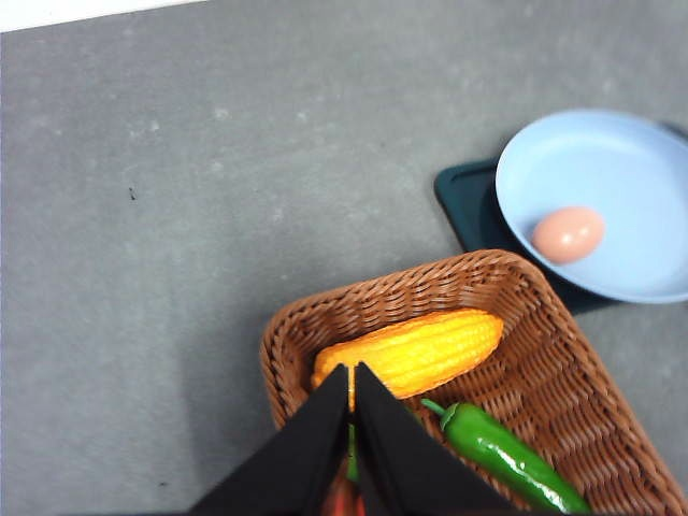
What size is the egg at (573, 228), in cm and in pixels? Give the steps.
Physical span ≈ 5.4 cm
Endpoints: (545, 257), (592, 210)
Apparent span = √((592 - 545)² + (257 - 210)²) = 66 px
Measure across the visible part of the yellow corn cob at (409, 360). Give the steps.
Physical span ≈ 4.7 cm
Endpoints: (397, 323), (420, 393)
Apparent span = √((420 - 397)² + (393 - 323)²) = 74 px
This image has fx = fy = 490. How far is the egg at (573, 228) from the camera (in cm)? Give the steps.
Distance = focal length · physical span / apparent span = 490 · 5.4 / 66 = 40.1 cm
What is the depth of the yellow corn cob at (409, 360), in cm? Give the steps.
Distance = focal length · physical span / apparent span = 490 · 4.7 / 74 = 31.1 cm
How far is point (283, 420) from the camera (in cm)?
27.9
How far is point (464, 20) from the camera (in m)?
0.614
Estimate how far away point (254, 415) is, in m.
0.345
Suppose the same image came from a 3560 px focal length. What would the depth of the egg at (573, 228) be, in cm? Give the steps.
Distance = focal length · physical span / apparent span = 3560 · 5.4 / 66 = 291.3 cm
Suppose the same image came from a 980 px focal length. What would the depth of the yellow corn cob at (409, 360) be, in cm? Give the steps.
Distance = focal length · physical span / apparent span = 980 · 4.7 / 74 = 62.2 cm
